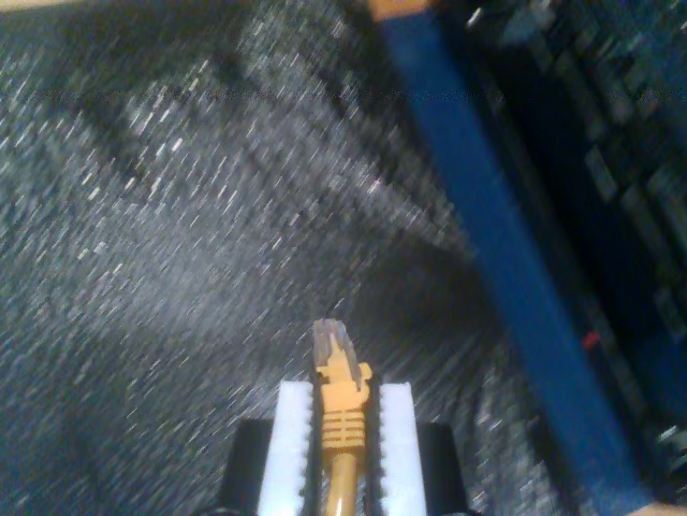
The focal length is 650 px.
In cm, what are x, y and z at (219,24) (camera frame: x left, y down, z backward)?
(10.5, -18.4, -52.3)

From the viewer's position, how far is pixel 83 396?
44.7cm

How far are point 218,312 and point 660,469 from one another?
355 millimetres

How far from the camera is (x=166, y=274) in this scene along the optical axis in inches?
18.63

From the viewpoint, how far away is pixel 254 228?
0.494 m

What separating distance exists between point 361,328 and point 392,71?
0.215m

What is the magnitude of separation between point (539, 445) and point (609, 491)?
6.3 cm

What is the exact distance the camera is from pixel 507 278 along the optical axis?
1.708ft

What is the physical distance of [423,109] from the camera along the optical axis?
1.777 ft

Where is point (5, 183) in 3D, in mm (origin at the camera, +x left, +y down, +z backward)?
(244, -51, -466)

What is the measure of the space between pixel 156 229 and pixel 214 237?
0.136ft

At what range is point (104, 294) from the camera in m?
0.462

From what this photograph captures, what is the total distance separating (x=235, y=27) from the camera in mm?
525

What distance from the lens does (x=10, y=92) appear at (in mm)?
479
